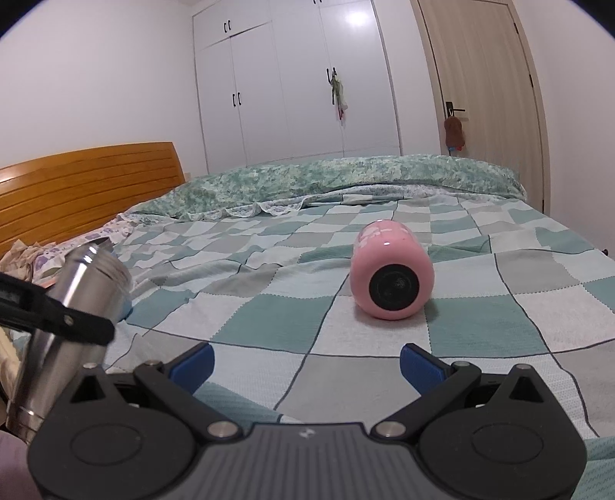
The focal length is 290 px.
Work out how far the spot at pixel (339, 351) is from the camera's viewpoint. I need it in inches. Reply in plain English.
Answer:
9 in from the camera.
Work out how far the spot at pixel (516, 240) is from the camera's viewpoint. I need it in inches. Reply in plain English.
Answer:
13 in from the camera.
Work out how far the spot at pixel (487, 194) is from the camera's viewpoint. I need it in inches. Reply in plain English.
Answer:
31 in from the camera.
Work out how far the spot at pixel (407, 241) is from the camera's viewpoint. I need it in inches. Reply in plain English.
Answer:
9 in from the camera.
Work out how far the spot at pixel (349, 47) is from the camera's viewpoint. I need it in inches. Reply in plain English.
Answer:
64 in from the camera.
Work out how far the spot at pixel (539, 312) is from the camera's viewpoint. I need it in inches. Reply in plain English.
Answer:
8 in from the camera.
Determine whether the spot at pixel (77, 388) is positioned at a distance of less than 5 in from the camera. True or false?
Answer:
True.
